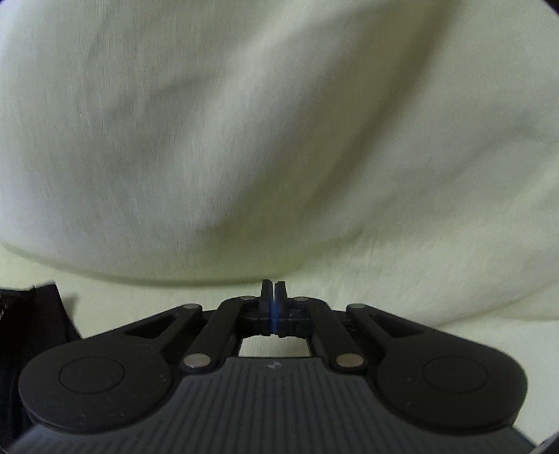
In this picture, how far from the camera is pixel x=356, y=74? 0.122 meters
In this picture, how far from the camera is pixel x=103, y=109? 0.138 meters
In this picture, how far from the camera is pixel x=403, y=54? 0.112 meters
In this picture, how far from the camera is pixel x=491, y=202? 0.127 meters
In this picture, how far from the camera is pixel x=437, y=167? 0.140 meters
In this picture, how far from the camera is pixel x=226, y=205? 0.169 meters
